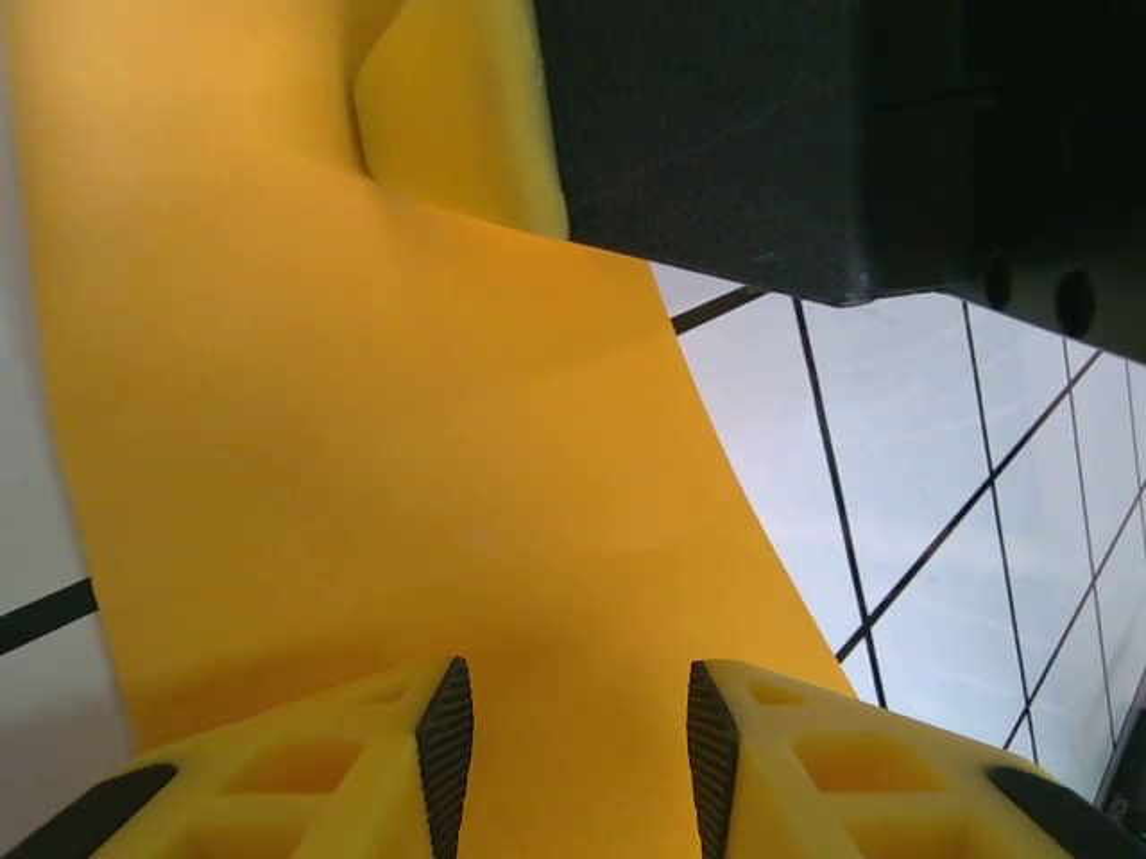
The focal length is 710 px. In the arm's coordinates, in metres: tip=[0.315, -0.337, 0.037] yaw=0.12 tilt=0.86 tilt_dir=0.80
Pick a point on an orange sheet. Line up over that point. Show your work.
Orange sheet: pixel (376, 430)
Spot straight below the gripper: (473, 652)
Offset right in the picture ≈ -0.017 m
Offset up in the picture ≈ 0.035 m
Picture right, in the arm's axes = (cos(yaw), sin(yaw)) = (cos(0.12), sin(0.12)) = (0.993, 0.120)
Picture up, in the arm's axes = (-sin(yaw), cos(yaw)) = (-0.120, 0.993)
Move = offset right · picture right + offset up · picture up = -0.017 · (0.993, 0.120) + 0.035 · (-0.120, 0.993) = (-0.021, 0.033) m
New position = tip + move = (0.315, -0.337) + (-0.021, 0.033) = (0.294, -0.304) m
Distance to move = √((-0.021)² + 0.033²) = 0.039 m
Lined up already (within 0.02 m)? 0.039 ≥ 0.02, so no
